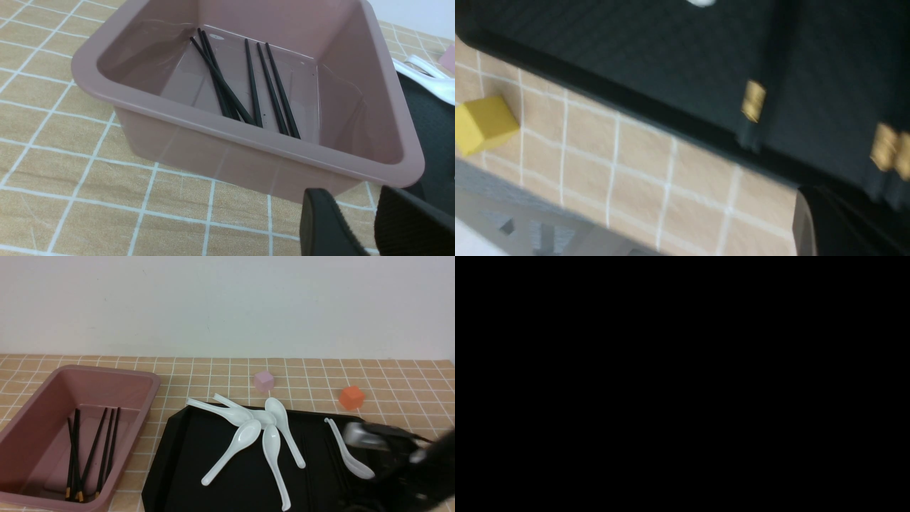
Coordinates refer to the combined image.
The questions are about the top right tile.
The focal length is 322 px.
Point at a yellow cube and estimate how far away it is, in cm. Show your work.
Location: (487, 124)
Edges: (476, 99), (491, 148)
Span in pixels = √((491 - 476)² + (148 - 99)²) = 51 px
Actual span ≈ 4.2 cm
Depth = focal length · actual span / span in pixels = 322 · 4.2 / 51 = 26.5 cm
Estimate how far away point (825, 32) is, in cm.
16.6
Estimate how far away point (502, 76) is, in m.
0.27
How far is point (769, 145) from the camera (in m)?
0.19
